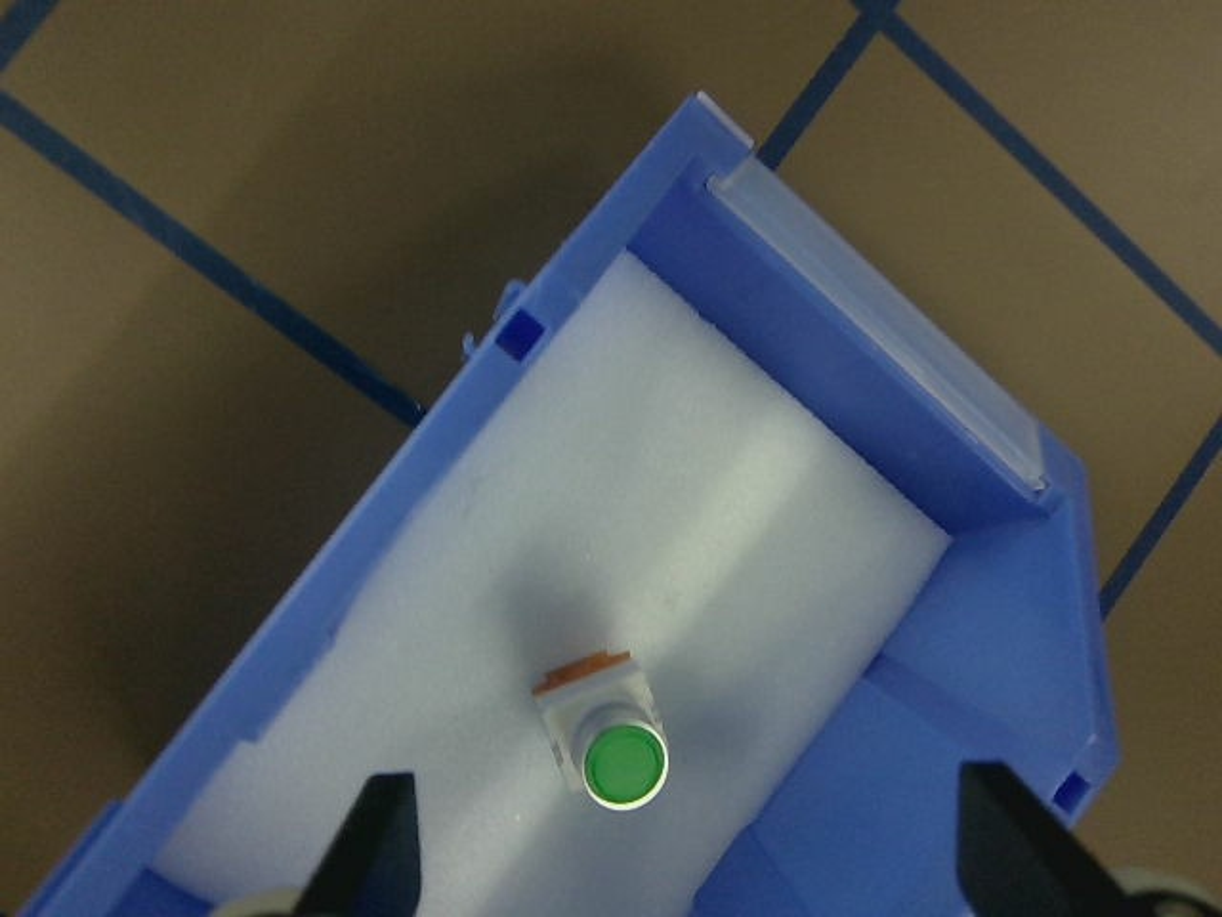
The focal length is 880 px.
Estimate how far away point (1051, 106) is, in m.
0.38
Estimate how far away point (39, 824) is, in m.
0.32
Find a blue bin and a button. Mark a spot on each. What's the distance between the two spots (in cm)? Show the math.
Blue bin: pixel (841, 381), depth: about 32.6 cm
Button: pixel (623, 757), depth: about 30.2 cm
Offset across the image: about 15.4 cm
Depth offset = 32.6 - 30.2 = 2.4 cm
Straight-line distance = sqrt(offset across the image^2 + depth offset^2) = sqrt(15.4^2 + 2.4^2) = 15.6 cm
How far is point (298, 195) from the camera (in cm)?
32.8
